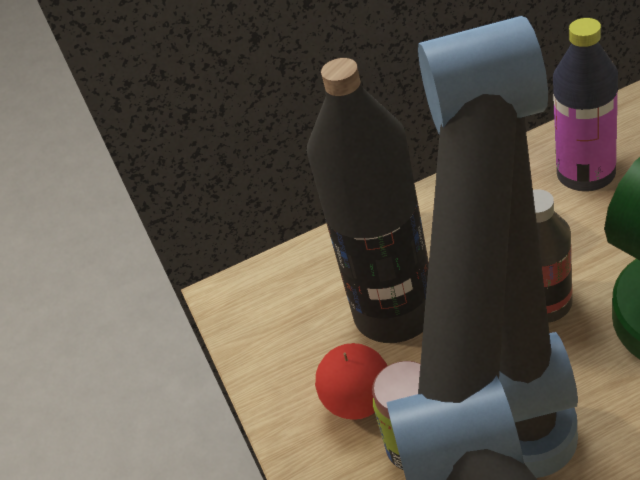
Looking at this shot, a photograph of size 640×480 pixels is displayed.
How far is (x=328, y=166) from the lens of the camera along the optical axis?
0.823 m

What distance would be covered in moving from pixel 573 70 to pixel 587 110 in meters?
0.045

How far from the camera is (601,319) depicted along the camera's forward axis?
0.948 metres

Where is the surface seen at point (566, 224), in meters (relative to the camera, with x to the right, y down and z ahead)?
(0.231, -0.014, 0.903)

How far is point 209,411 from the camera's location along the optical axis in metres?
2.073

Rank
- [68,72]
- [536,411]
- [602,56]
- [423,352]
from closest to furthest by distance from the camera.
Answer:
1. [423,352]
2. [536,411]
3. [602,56]
4. [68,72]

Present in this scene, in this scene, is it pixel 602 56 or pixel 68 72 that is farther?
pixel 68 72

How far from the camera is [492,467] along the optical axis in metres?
0.558

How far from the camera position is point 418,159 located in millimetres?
1382

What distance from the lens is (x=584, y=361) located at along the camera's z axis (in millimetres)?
919

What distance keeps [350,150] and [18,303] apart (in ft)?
5.937

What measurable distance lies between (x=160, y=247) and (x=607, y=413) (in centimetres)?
64.8

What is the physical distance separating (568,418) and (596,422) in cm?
4.7

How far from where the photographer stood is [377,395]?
32.33 inches

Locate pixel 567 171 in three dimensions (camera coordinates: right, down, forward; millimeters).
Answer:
(272, -75, 1064)

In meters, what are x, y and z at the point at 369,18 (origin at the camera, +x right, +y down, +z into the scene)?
(0.061, -0.275, 1.200)

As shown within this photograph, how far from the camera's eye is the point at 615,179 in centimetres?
107.5

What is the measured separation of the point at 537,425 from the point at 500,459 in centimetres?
26.7

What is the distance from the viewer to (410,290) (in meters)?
0.932

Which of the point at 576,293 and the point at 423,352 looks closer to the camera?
the point at 423,352

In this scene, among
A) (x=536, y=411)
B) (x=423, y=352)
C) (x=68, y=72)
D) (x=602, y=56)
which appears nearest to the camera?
(x=423, y=352)

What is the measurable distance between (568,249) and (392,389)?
22.2cm

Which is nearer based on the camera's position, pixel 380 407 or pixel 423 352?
pixel 423 352
